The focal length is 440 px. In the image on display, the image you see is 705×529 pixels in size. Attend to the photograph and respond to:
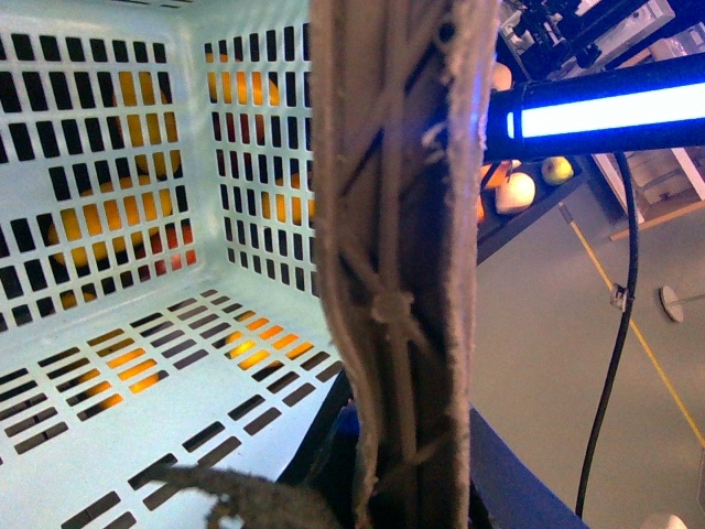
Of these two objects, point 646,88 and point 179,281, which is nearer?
point 646,88

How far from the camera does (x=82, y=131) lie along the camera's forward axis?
0.887 ft

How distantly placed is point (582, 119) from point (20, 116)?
0.340 m

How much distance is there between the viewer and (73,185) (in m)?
0.274

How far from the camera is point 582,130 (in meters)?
0.280

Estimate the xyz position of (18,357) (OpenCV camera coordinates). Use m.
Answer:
(-0.216, 0.057, 0.281)

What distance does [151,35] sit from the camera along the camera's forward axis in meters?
0.286

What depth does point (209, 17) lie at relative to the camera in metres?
0.284

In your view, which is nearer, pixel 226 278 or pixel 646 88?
pixel 646 88

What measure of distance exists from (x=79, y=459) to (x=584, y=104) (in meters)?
0.356

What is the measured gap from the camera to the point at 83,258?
298 millimetres

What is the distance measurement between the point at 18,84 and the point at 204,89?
0.108 meters

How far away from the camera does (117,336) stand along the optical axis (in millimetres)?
312

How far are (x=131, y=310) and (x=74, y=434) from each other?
0.106 m

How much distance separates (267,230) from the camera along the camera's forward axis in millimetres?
325

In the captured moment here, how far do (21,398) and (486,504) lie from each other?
0.292 metres

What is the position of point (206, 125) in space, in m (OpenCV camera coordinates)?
(-0.108, -0.107, 0.323)

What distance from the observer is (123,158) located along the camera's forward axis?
0.984ft

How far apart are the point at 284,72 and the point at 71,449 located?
24.4 centimetres

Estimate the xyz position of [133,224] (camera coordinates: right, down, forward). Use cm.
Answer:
(-15.7, -3.3, 31.3)
